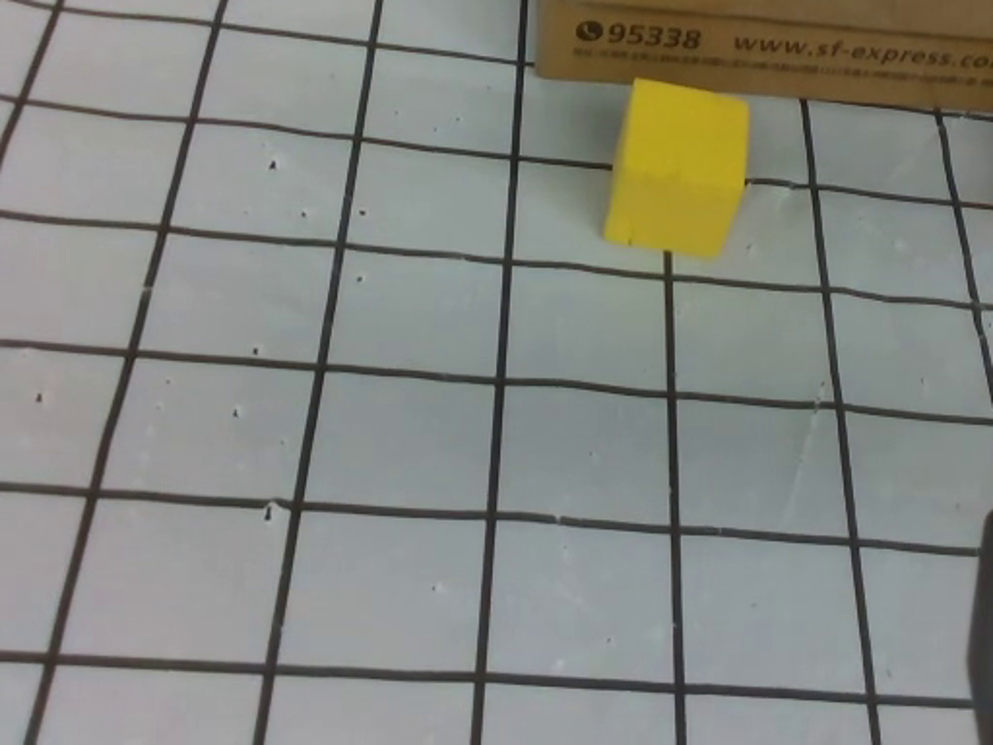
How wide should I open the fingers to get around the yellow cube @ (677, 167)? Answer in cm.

3.8 centimetres.

